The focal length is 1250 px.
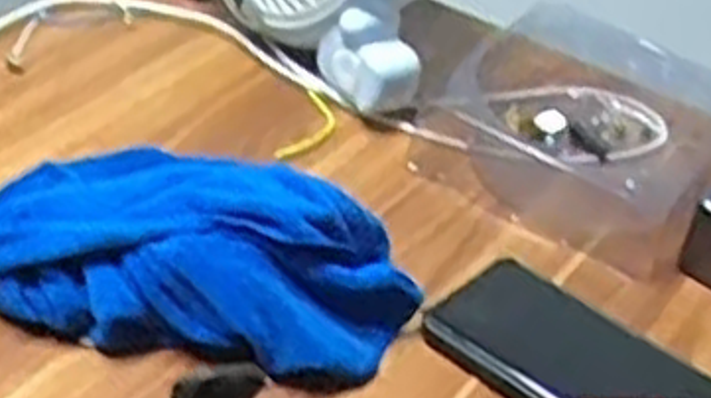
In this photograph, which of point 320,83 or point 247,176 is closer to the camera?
point 247,176

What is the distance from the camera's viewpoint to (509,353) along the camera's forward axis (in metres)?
0.621

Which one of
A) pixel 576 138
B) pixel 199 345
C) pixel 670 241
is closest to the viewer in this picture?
pixel 199 345

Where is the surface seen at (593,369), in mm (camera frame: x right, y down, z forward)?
(116, 83, 606)

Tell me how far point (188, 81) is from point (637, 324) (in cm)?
32.5

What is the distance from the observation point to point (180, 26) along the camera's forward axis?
2.884ft

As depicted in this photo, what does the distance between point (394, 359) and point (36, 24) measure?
0.382m

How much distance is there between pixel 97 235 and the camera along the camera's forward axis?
23.73 inches

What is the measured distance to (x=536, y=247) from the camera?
73.2 cm

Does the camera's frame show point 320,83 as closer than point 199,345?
No

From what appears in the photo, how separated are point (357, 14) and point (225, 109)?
103mm

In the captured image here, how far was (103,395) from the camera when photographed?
1.887ft

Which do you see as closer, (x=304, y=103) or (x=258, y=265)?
(x=258, y=265)

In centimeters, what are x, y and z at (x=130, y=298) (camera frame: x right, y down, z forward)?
(-10.8, 4.8, 59.8)

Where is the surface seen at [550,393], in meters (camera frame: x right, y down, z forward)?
(0.095, 0.094, 0.604)

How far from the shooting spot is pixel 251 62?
85.5cm

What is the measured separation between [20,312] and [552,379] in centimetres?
26.3

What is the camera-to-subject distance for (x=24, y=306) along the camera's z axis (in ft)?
1.994

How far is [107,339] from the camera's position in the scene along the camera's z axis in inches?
23.72

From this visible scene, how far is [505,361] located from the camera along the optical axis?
618 mm

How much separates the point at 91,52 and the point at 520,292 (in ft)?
1.154

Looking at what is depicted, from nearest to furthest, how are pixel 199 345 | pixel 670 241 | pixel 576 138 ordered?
pixel 199 345 < pixel 670 241 < pixel 576 138

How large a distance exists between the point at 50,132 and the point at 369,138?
0.198 metres
